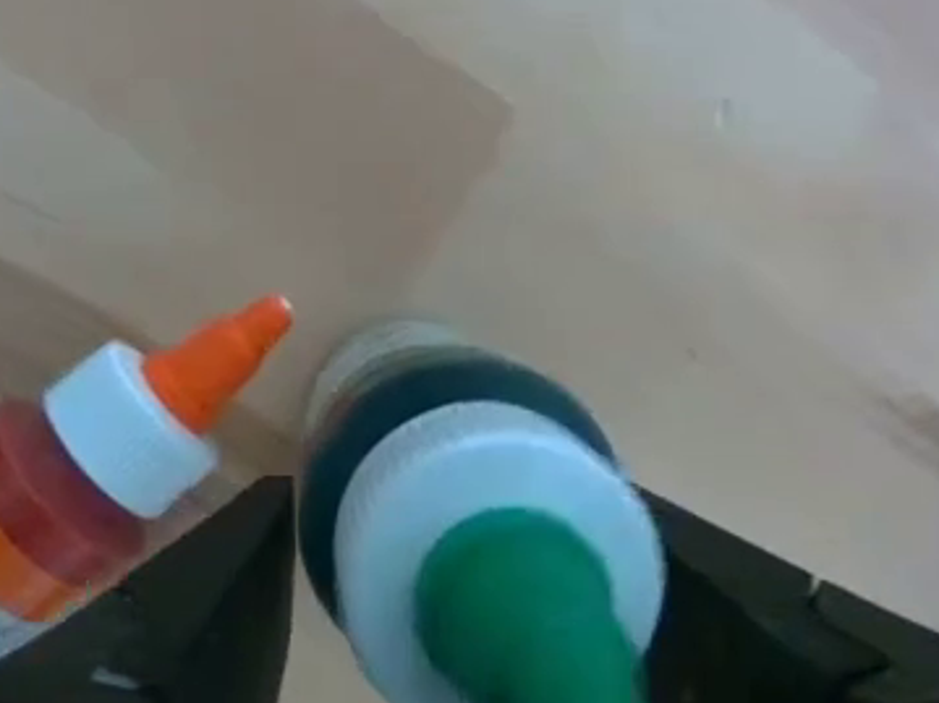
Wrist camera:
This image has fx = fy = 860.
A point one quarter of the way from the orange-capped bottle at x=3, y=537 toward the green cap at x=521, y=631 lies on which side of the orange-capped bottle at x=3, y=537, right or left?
right
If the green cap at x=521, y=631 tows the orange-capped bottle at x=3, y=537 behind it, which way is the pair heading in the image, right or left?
right
